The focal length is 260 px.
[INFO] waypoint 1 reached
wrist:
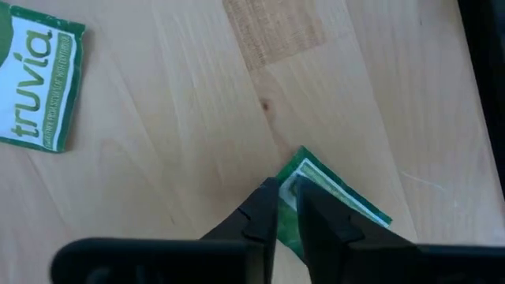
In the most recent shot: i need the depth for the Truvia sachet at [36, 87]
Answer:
0.091 m
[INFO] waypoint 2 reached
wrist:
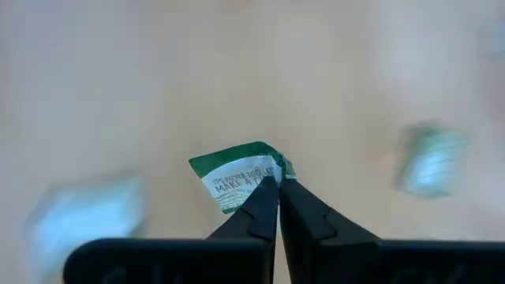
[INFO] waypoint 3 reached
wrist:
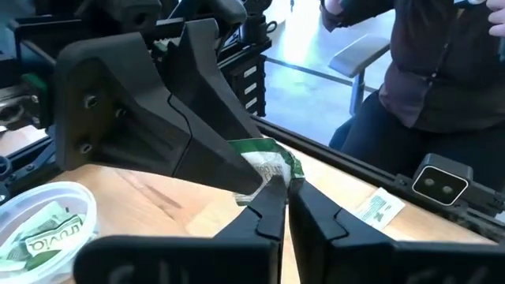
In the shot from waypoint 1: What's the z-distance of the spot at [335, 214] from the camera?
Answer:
0.070 m
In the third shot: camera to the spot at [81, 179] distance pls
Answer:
0.354 m
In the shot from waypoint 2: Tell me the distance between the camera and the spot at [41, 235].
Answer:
0.142 m
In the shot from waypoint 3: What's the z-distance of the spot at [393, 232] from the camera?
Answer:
0.288 m
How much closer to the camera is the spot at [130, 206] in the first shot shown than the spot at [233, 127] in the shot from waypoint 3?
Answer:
0.031 m
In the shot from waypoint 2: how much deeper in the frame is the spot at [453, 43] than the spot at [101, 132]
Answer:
0.056 m
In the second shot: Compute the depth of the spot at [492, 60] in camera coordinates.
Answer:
0.214 m
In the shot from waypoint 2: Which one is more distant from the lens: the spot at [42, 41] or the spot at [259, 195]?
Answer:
the spot at [42, 41]
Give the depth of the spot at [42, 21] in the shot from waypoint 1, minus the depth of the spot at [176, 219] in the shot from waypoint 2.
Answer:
-0.069 m
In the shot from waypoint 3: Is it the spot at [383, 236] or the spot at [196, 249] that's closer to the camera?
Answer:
the spot at [196, 249]
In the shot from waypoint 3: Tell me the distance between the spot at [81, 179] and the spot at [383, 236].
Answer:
0.402 m
